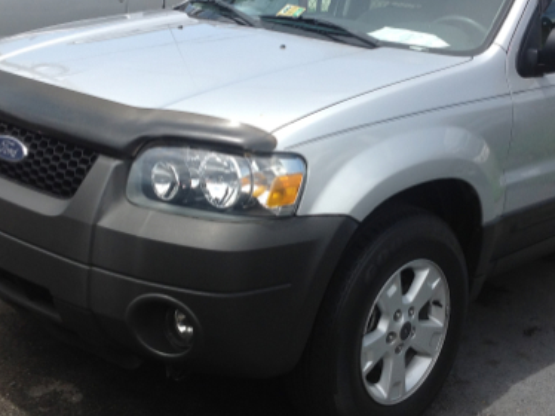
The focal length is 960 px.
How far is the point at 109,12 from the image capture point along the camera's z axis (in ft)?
23.4

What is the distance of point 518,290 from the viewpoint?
4.99 metres

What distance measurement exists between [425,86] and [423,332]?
2.82 ft

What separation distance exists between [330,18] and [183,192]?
1.44 m

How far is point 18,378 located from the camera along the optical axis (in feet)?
11.9

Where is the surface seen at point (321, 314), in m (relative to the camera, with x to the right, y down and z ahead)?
(0.14, 0.33, 3.01)

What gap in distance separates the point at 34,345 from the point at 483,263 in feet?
5.89

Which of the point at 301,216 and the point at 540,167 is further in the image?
the point at 540,167

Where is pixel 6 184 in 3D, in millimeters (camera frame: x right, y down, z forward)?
(-866, -75, 3116)

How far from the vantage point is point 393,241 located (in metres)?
3.11

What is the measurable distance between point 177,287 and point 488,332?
2.10 meters

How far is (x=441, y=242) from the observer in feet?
10.9

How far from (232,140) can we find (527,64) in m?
1.46

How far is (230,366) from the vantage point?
2897mm

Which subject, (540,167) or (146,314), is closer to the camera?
(146,314)

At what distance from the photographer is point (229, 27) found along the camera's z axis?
13.0 feet

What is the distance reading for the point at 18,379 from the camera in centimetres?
362

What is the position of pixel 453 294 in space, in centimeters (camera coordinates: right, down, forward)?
(64, 31, 349)

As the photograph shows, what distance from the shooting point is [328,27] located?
3.84 metres

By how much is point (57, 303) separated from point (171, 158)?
0.60 metres

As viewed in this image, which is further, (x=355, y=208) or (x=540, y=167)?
(x=540, y=167)
